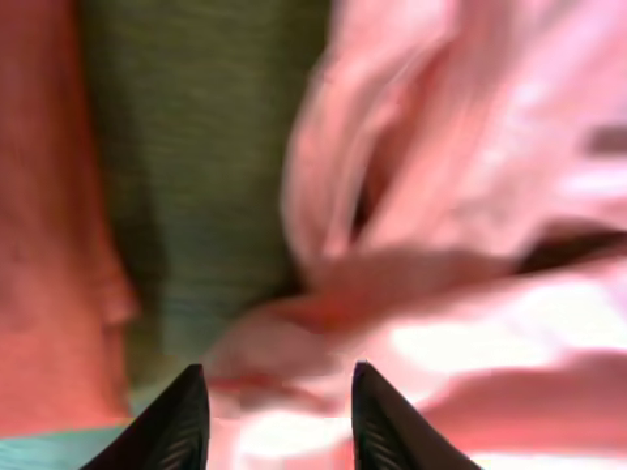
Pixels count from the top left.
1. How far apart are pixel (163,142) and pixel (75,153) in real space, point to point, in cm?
around 2.9 centimetres
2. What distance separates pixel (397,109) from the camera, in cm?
around 12.6 centimetres
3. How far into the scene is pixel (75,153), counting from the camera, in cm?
around 13.3 centimetres
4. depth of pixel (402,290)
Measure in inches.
around 5.2 inches
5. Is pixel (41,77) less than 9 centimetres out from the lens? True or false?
false
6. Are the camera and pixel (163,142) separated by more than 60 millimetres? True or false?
true
